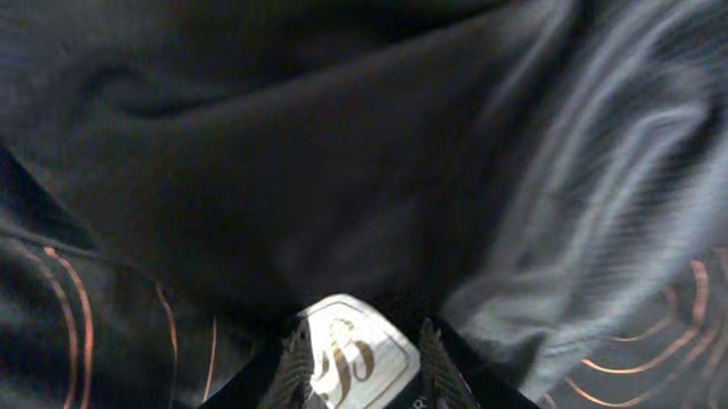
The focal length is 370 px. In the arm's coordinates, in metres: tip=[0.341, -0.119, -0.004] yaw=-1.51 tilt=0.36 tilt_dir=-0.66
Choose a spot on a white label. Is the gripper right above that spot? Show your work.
White label: at (354, 358)
Where the gripper would land: (362, 334)
Error right in the image ≈ -0.002 m
Error up in the image ≈ -0.007 m
Image right, in the arm's axes = (cos(yaw), sin(yaw)) = (cos(-1.51), sin(-1.51)) = (0.061, -0.998)
Image up, in the arm's axes = (-sin(yaw), cos(yaw)) = (0.998, 0.061)
Move = error right · image right + error up · image up = -0.002 · (0.061, -0.998) + (-0.007) · (0.998, 0.061) = (-0.007, 0.002) m
Target = tip + move = (0.341, -0.119) + (-0.007, 0.002) = (0.334, -0.117) m
Length of the move = √((-0.007)² + 0.002²) = 0.007 m
Lined up (within 0.02 m)? 0.007 < 0.02, so yes
